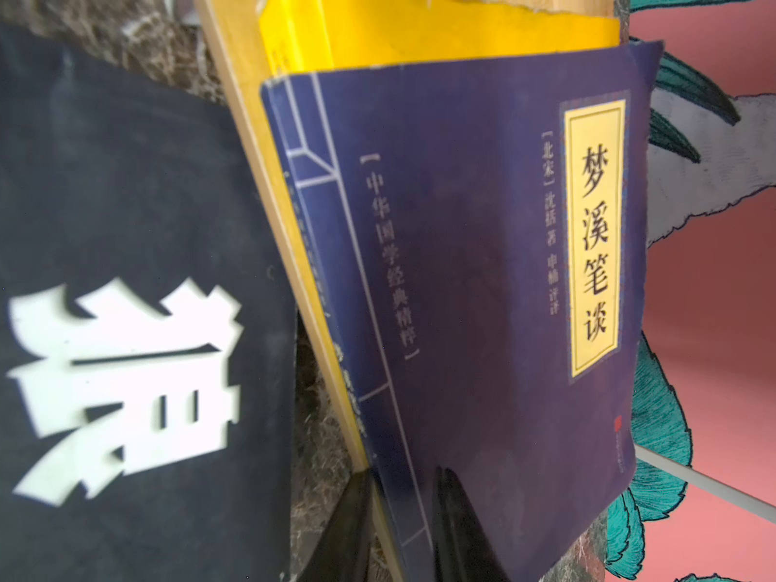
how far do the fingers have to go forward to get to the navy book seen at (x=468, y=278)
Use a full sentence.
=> To be level with the navy book seen at (x=468, y=278), the gripper must still advance 2.7 cm.
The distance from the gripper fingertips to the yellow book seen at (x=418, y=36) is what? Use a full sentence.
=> Measured from the fingertips, the yellow book seen at (x=418, y=36) is 11.5 cm away.
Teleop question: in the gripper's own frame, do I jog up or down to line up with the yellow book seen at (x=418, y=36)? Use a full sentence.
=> In gripper coordinates, pointing straight at the yellow book seen at (x=418, y=36) requires the gripper to move up.
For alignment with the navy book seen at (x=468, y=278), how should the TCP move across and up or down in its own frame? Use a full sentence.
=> The alignment correction needed for the navy book seen at (x=468, y=278) in the end effector's frame is 2.1 cm to the right and 5.0 cm up.
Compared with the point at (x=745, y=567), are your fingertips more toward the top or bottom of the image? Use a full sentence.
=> The fingertips are nearer the top of the image than the point at (x=745, y=567).
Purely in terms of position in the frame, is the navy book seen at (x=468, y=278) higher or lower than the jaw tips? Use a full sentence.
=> The navy book seen at (x=468, y=278) is higher in the frame.
